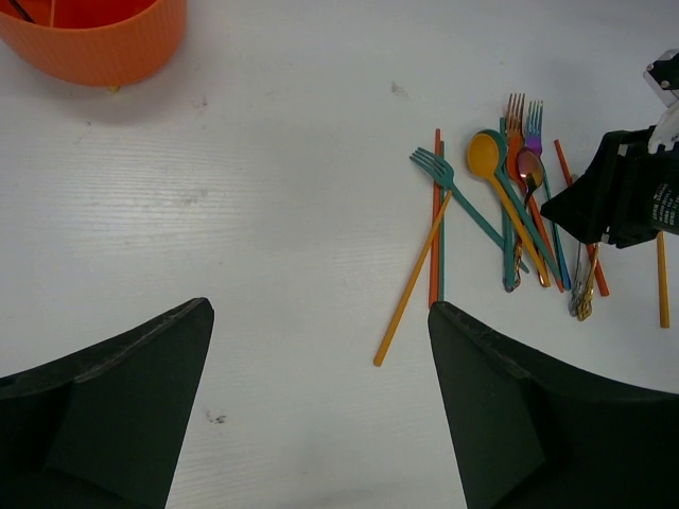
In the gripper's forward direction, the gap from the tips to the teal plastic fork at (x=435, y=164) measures 25.8 centimeters.
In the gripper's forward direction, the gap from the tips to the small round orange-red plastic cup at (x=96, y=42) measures 20.4 centimeters.
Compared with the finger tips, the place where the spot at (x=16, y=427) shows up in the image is lower.
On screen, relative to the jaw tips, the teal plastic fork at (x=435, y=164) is higher.
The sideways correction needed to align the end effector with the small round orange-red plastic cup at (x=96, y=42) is 15.6 centimeters to the left.
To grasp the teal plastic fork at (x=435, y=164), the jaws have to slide right.
